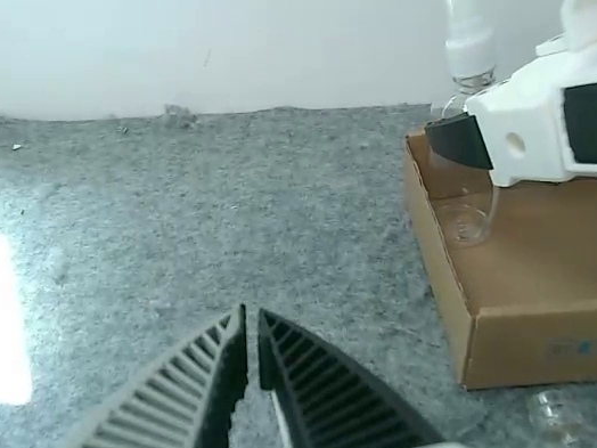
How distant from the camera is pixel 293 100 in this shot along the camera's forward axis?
0.597 m

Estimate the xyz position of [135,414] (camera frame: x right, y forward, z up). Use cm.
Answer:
(-2.8, 8.8, -3.3)

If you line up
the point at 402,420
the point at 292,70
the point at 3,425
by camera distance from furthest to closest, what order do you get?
the point at 292,70, the point at 3,425, the point at 402,420

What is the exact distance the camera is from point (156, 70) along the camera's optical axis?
23.45 inches

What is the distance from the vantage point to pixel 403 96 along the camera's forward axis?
0.573m

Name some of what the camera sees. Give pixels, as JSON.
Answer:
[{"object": "box", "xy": [542, 285]}]

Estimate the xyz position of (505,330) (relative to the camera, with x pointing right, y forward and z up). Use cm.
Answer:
(9.1, 22.5, -4.7)

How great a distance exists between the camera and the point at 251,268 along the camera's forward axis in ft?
1.232

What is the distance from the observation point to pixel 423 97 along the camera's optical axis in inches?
22.38

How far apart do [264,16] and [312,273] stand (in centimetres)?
31.0

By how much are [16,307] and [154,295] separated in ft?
0.341

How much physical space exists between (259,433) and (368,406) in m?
0.182

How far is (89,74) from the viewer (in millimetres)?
609

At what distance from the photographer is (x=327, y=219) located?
15.84 inches

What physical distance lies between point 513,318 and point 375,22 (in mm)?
391

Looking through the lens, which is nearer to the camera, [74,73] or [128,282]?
[128,282]

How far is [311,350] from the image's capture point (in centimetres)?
10.5

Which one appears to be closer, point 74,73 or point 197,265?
point 197,265
